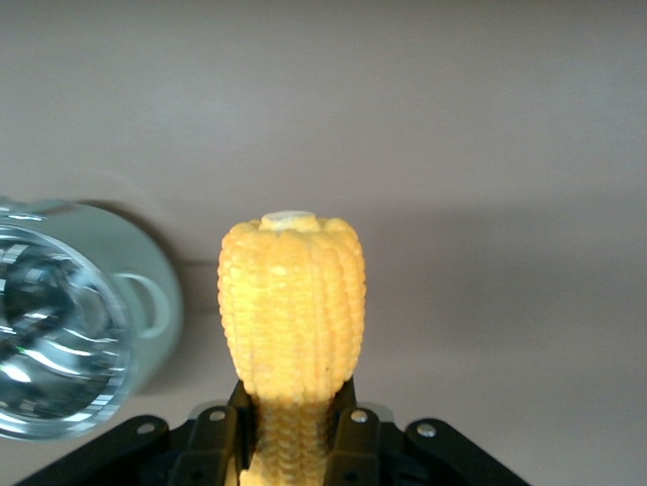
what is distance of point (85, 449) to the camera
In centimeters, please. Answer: Looks like 10.0 centimeters.
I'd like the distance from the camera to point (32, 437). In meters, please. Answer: I'd say 0.411 meters.
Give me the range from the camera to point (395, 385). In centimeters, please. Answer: Somewhere near 53.1 centimeters.
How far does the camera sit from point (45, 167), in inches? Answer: Close to 19.1 inches.
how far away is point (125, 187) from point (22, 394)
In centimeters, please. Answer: I get 25.3 centimeters.
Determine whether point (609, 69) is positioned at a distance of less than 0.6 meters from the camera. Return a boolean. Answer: true
